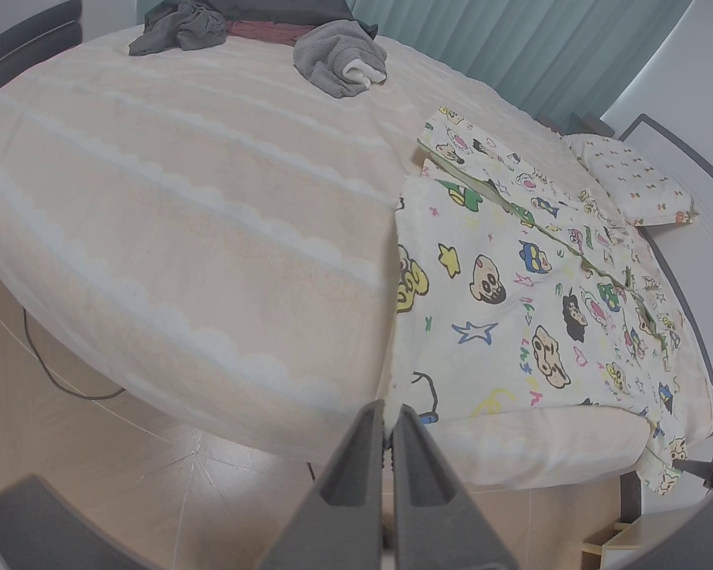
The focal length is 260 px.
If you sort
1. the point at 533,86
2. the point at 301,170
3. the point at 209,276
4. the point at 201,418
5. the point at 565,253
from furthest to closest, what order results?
the point at 533,86 > the point at 565,253 > the point at 301,170 > the point at 201,418 > the point at 209,276

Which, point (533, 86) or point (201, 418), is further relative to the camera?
point (533, 86)

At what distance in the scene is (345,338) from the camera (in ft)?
0.448

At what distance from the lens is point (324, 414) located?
0.124 metres

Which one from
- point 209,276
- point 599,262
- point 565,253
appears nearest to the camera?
point 209,276

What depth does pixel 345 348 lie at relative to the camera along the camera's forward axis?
0.441 ft

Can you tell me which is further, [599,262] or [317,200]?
[599,262]

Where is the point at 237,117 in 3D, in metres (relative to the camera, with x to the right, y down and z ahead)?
(-0.120, -0.161, 0.212)

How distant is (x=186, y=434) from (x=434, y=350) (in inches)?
19.87

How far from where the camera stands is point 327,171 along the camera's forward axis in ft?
0.663

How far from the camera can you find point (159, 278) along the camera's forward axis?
0.121 meters

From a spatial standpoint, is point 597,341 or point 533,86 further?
point 533,86

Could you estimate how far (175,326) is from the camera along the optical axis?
0.386 feet

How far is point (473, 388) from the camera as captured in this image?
5.02 inches

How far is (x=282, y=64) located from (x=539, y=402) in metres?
0.541

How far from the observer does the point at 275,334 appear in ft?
0.422

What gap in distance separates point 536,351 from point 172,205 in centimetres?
26.5

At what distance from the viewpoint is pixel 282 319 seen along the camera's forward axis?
5.23 inches

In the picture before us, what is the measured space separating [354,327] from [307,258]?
5.0 cm

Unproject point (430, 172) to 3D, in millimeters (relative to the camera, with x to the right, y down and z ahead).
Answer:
(72, -113, 235)

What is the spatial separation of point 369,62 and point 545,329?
0.455 m

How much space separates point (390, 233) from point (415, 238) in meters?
0.036

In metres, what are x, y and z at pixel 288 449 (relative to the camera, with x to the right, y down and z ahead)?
(-0.047, 0.108, 0.151)
